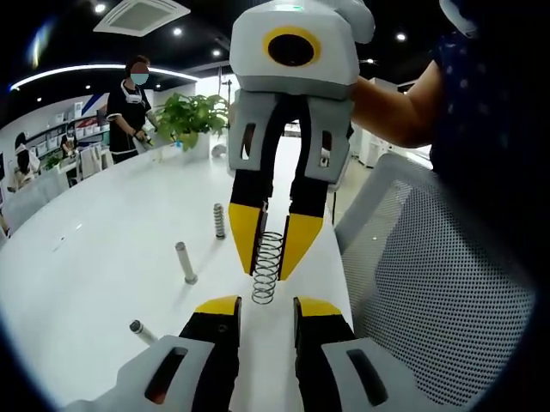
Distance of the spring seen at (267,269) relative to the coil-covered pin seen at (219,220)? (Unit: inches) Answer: 6.5 in.
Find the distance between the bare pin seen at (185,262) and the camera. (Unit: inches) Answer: 7.0 in.
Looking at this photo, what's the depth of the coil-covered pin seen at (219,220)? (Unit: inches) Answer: 10.3 in.
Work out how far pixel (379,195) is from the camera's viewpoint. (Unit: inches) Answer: 9.8 in.
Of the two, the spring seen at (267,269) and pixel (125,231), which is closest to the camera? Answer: The spring seen at (267,269).
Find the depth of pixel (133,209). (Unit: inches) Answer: 13.5 in.
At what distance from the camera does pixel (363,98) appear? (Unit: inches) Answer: 7.0 in.
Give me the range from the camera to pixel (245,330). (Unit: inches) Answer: 6.0 in.
